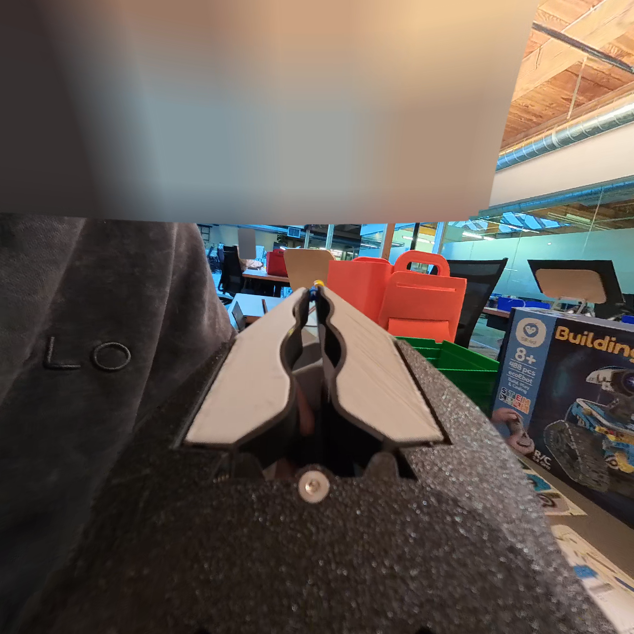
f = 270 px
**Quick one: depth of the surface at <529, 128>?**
The surface at <529, 128> sits about 4.1 meters away.

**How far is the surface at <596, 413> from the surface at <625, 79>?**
My estimate is 5.0 meters.

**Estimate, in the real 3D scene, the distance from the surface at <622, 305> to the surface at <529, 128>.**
Around 4.0 meters.

